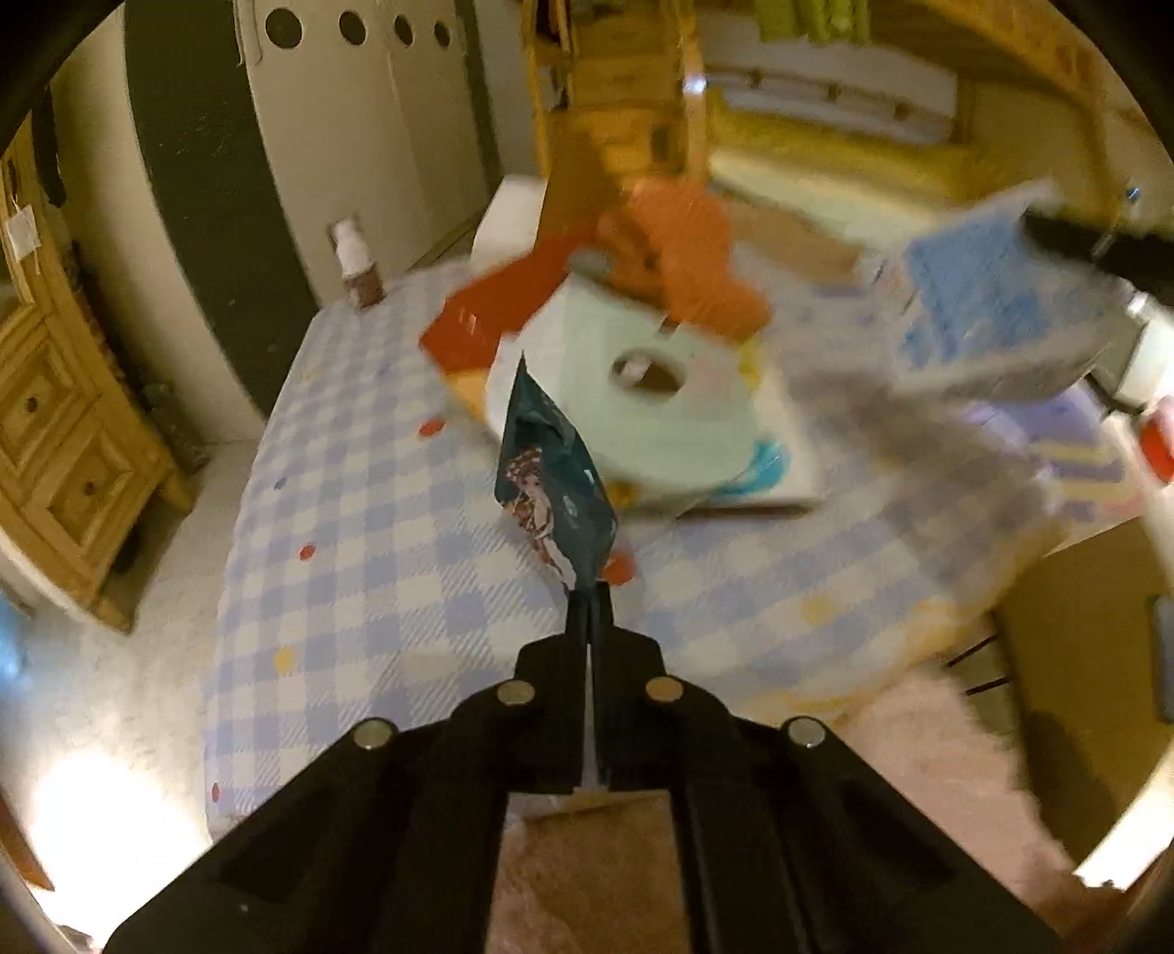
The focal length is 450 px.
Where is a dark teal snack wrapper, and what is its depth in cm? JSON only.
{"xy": [548, 481], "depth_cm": 12.8}
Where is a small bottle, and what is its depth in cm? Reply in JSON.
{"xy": [360, 273], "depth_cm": 33.3}
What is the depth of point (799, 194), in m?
0.98
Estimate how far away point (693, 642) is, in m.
0.14
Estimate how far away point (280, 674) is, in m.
0.14
